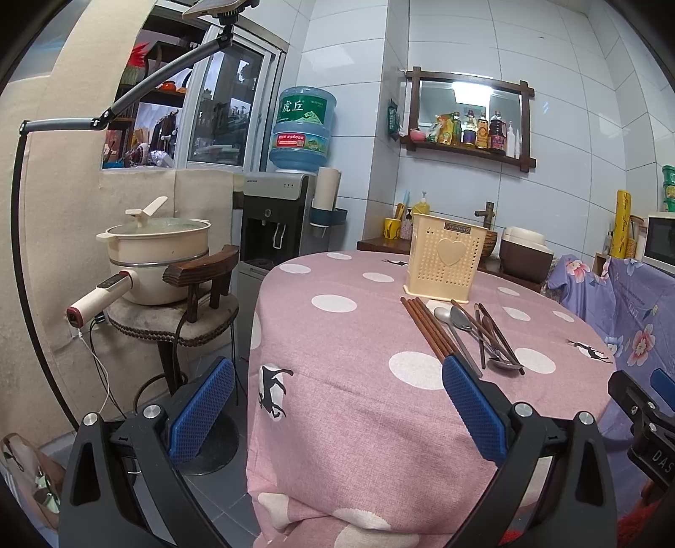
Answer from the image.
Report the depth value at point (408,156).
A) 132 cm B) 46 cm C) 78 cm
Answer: A
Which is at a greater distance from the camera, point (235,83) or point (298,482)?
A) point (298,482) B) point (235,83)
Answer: B
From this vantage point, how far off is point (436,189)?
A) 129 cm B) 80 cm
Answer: A
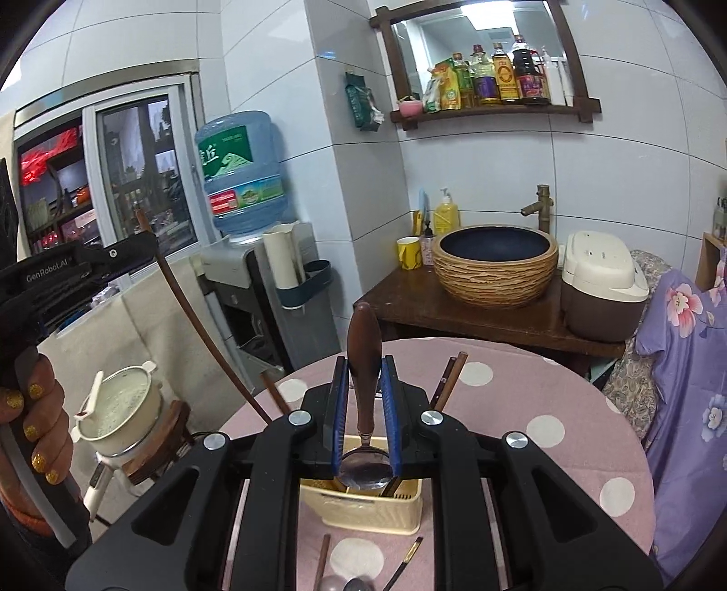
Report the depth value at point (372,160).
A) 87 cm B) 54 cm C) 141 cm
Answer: A
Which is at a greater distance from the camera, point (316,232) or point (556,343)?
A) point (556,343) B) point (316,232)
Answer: B
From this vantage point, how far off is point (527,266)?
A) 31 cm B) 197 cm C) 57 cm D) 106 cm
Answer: C
